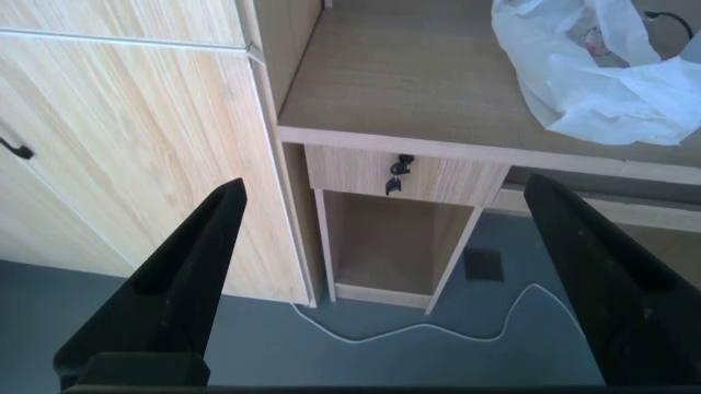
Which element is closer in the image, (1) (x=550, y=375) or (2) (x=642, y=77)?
(2) (x=642, y=77)

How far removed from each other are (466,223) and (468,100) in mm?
233

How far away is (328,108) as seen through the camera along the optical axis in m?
0.47

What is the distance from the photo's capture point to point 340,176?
1.758 ft

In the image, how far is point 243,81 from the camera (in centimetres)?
39.5

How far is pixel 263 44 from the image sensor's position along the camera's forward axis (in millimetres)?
380

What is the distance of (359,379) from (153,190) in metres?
0.65

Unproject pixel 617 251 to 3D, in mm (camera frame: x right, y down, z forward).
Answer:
(67, 13, 92)

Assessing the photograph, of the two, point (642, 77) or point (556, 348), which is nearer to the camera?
point (642, 77)

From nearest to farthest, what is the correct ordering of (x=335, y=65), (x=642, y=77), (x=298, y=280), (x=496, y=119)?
(x=642, y=77)
(x=496, y=119)
(x=335, y=65)
(x=298, y=280)

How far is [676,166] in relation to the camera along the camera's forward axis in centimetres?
43.5

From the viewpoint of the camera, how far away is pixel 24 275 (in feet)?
3.26

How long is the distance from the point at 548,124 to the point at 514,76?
12.7cm

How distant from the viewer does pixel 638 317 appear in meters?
0.08

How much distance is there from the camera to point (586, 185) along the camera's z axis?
51.8 centimetres

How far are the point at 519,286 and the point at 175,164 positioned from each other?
94.4 cm

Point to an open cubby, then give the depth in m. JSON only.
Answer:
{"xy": [393, 246], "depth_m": 0.969}

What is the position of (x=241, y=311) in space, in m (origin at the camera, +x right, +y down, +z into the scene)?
(-0.299, 0.297, 0.978)
